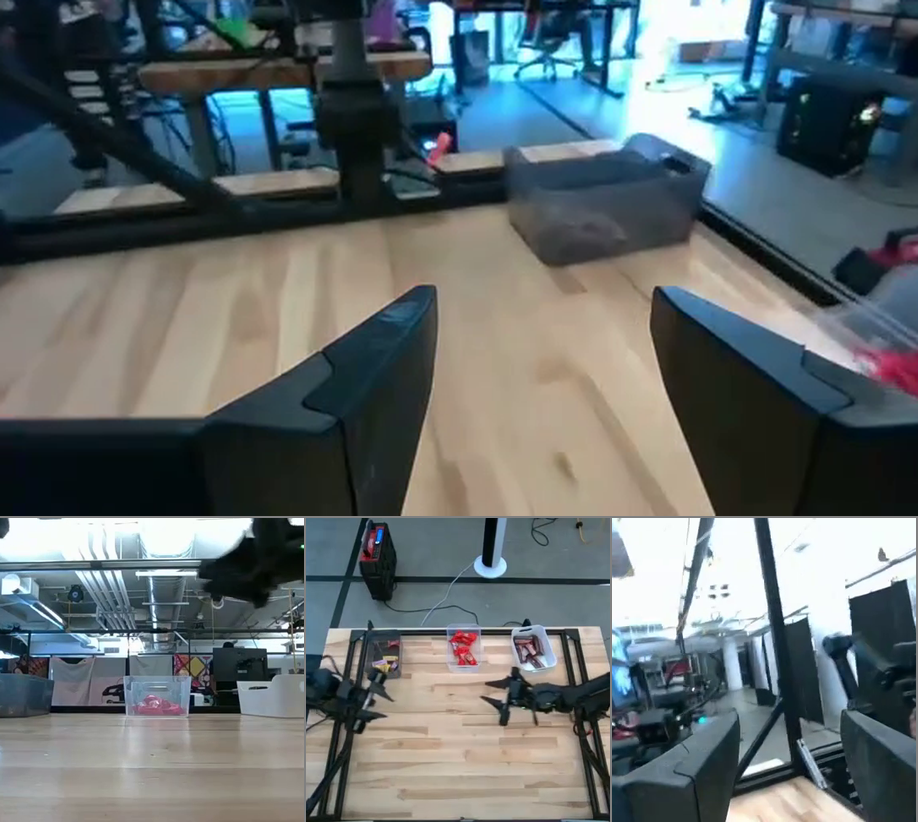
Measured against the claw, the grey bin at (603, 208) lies right.
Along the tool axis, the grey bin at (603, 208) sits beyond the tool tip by 0.37 m.
